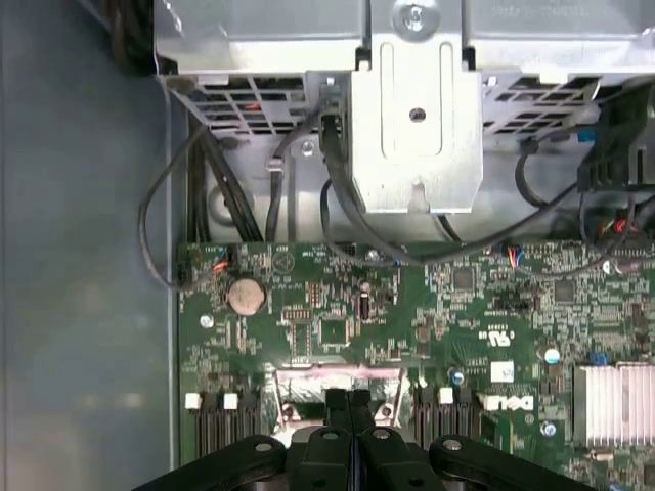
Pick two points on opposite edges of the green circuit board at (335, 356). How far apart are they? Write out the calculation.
Physical size ~ 22.7 cm
Endpoints: (180, 347), (579, 371)
Size in pixels = sqrt((579 - 180)**2 + (371 - 347)**2) = 400 px
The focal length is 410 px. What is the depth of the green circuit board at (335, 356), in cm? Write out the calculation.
Distance = focal length * physical size / size in pixels = 410 * 22.7 / 400 = 23.3 cm
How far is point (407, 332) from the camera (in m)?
0.230
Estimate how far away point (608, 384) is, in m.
0.220
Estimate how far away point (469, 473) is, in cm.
9.8
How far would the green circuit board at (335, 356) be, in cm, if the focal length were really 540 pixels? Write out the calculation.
Distance = focal length * physical size / size in pixels = 540 * 22.7 / 400 = 30.6 cm
